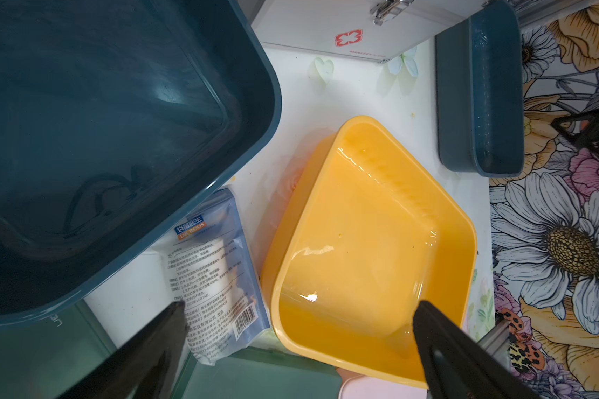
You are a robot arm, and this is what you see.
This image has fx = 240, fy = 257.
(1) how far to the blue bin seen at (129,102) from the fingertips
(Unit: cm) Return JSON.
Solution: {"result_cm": 23.1}
